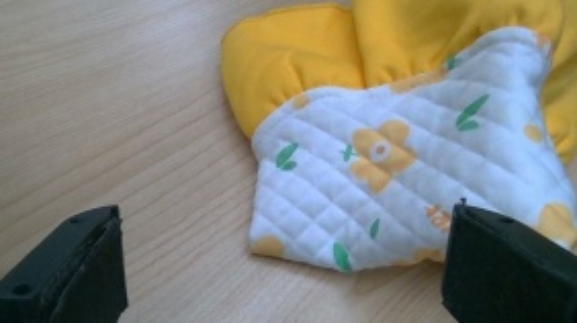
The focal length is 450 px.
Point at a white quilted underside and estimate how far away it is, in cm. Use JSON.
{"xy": [346, 227], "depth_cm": 17.9}
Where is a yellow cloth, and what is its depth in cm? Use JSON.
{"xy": [428, 5], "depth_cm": 19.6}
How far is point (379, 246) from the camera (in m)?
0.171
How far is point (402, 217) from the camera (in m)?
0.165
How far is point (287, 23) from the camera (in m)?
0.235
